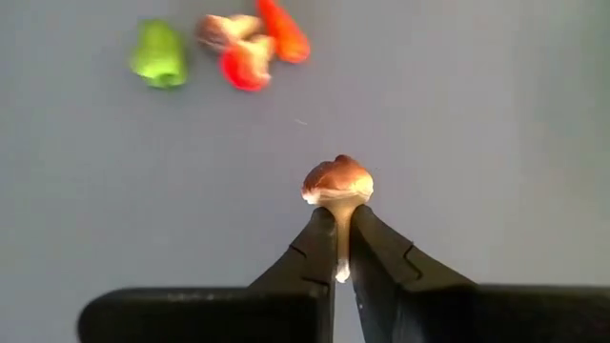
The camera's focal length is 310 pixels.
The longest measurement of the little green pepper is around 1.5 in.
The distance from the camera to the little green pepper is 6.5 in.
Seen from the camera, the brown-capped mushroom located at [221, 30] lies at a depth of 6.6 in.
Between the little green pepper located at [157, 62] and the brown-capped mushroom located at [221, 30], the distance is 1.5 in.
